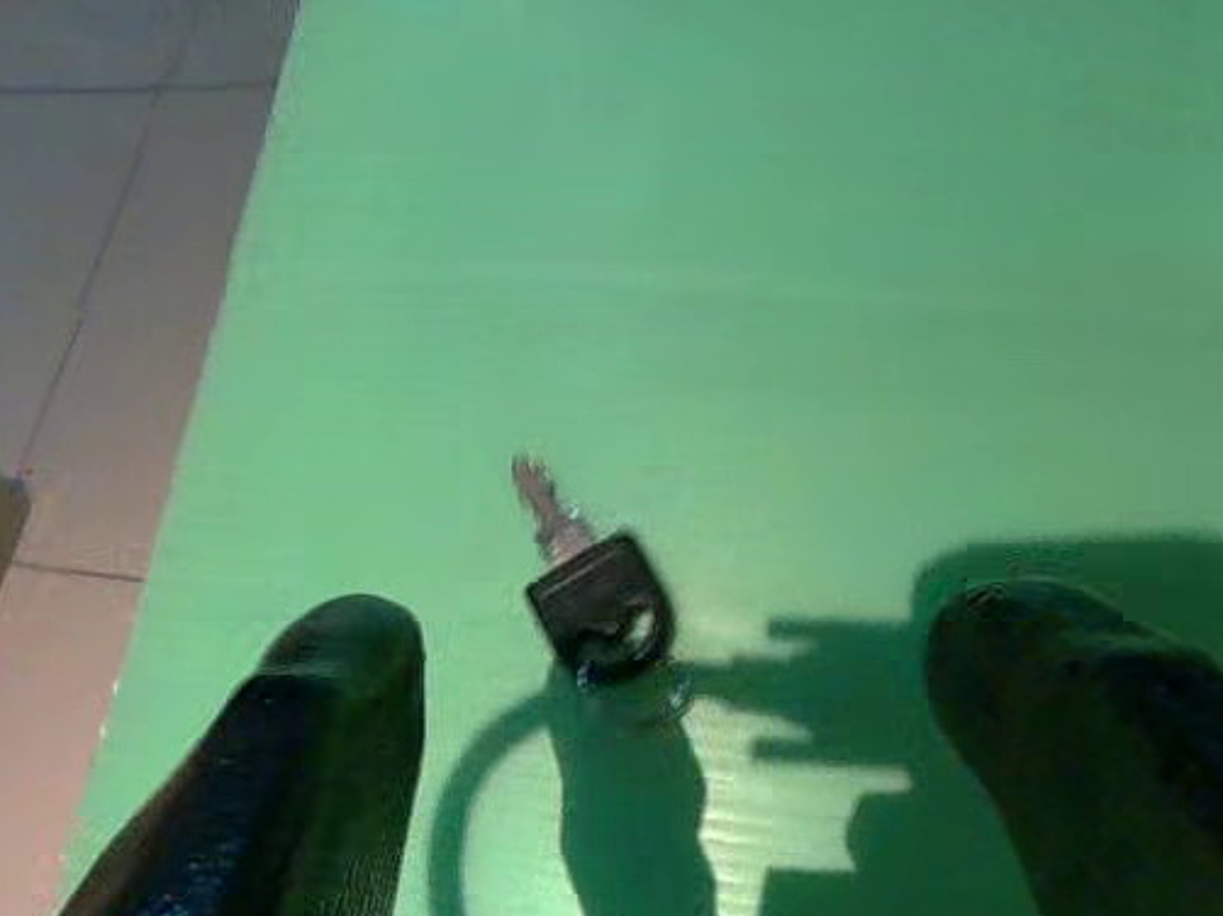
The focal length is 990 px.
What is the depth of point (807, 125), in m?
0.172
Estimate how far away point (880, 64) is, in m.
0.172
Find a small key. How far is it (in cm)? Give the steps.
Location: (602, 605)
Endpoints: (527, 592), (633, 538)
Apparent size = sqrt((633 - 527)^2 + (592 - 538)^2) = 119 px
Physical size: about 1.9 cm
Distance = focal length * physical size / apparent size = 990 * 1.9 / 119 = 15.8 cm
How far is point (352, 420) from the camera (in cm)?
17.3
